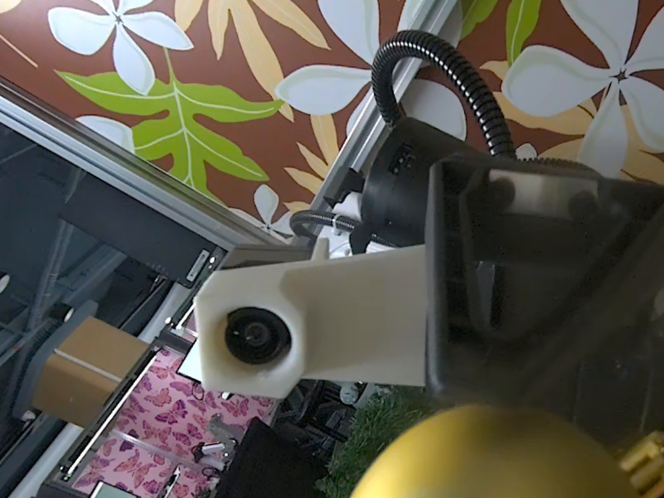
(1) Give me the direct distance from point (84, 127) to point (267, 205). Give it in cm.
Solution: 21.5 centimeters
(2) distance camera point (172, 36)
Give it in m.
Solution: 0.696 meters
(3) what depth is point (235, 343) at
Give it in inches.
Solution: 7.4 inches
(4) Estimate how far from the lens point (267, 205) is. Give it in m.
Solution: 0.767 meters
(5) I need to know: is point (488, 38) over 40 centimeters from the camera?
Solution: yes
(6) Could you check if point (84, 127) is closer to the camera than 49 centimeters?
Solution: no
